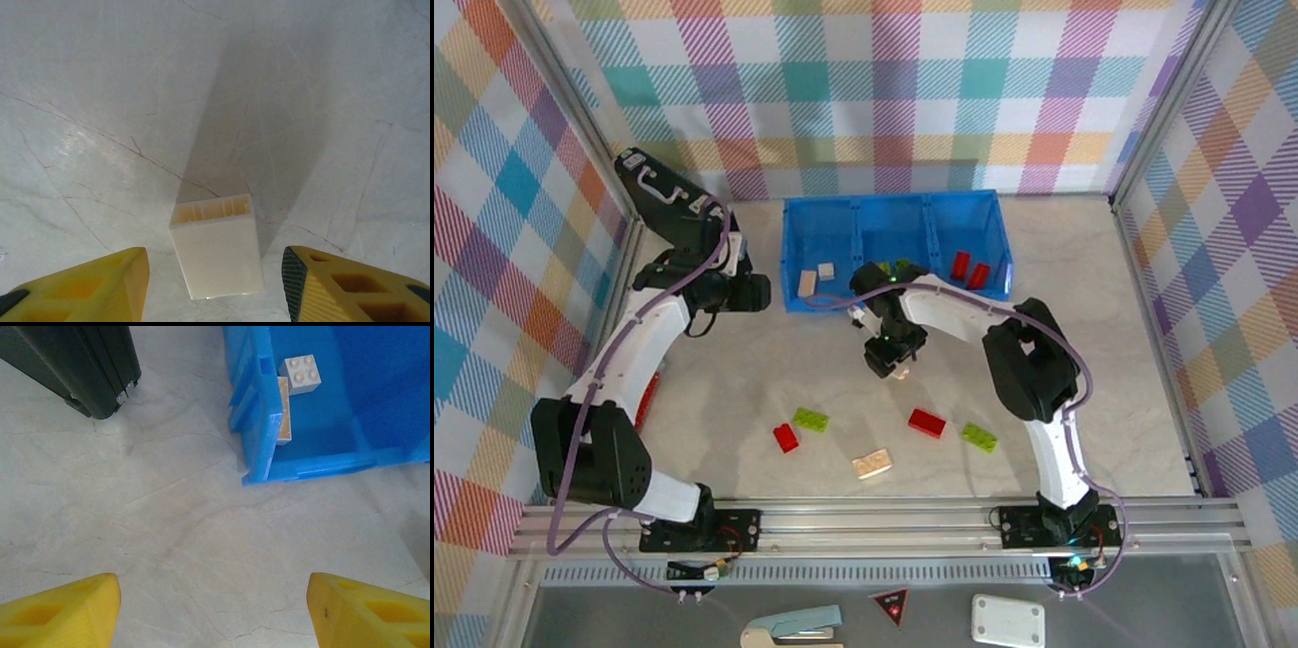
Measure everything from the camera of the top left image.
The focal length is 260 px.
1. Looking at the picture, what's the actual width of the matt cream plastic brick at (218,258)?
~3.1 cm
